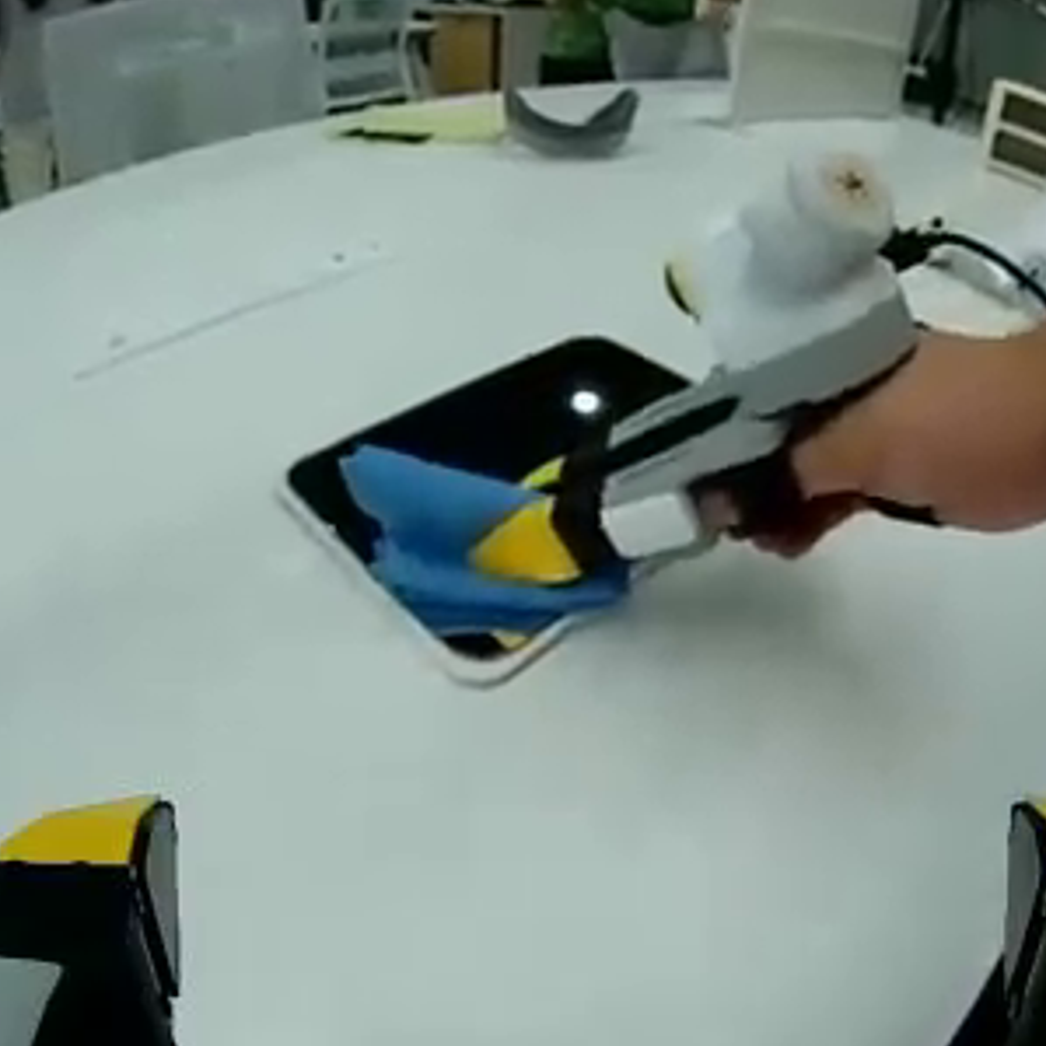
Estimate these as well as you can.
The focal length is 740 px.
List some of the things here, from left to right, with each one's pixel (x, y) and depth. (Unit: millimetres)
yellow paper: [481, 120]; 1010 mm
black tablet: [526, 414]; 406 mm
gray curved object: [599, 134]; 854 mm

